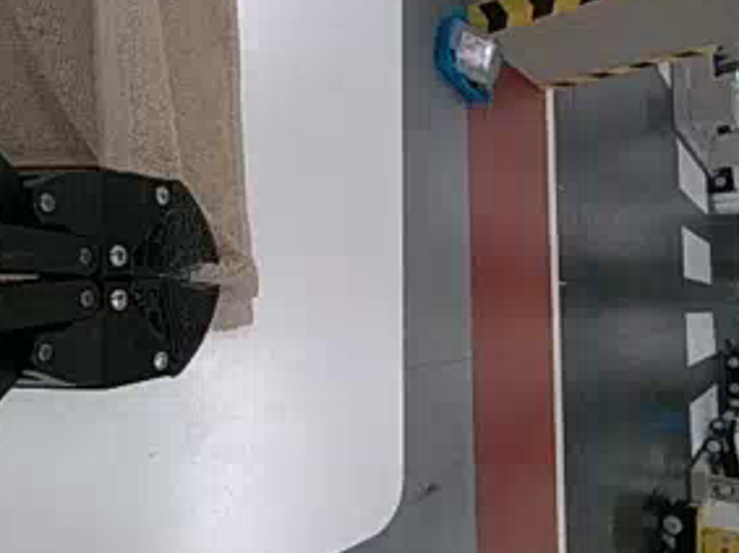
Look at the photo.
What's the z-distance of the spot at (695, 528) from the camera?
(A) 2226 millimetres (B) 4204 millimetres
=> B
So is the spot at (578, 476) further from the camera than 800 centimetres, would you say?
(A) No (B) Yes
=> A
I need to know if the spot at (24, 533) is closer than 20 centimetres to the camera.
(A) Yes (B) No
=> B
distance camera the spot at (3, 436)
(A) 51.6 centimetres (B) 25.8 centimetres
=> B
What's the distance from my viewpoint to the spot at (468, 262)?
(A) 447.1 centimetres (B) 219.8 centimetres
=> B
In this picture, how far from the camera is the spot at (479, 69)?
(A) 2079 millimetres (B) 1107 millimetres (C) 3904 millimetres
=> A
